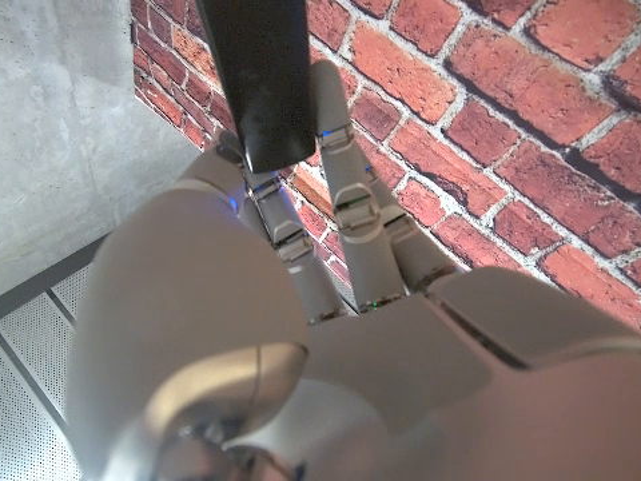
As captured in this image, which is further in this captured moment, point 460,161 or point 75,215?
point 75,215

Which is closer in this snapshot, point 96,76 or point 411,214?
point 411,214

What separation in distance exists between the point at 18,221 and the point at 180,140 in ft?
2.261

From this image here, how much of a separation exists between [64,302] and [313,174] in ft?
3.711

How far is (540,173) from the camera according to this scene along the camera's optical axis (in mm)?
475

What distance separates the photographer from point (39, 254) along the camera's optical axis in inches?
39.12

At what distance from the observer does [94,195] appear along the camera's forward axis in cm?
105.6

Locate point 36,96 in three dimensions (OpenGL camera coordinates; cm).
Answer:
(-75.5, 35.3, -69.0)

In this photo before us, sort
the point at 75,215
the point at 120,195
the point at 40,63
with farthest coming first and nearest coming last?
the point at 120,195 > the point at 75,215 > the point at 40,63

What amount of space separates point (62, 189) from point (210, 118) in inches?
25.23

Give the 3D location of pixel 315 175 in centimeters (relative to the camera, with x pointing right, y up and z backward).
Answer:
(-1.6, 13.3, -68.1)

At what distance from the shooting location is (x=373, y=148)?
581 mm

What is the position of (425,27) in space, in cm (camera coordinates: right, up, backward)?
(14.2, 27.6, -45.6)

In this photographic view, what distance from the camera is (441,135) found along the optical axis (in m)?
0.513

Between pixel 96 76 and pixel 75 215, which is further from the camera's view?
pixel 75 215

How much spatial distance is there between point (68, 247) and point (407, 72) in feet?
4.477

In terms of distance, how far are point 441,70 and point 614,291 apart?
387mm

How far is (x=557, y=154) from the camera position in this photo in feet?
1.495

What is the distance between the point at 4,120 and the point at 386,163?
948 millimetres

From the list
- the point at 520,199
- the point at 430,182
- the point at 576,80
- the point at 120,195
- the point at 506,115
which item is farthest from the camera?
the point at 120,195

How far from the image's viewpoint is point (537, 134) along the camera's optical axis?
17.88 inches

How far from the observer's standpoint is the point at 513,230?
0.529m

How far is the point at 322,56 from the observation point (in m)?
0.544
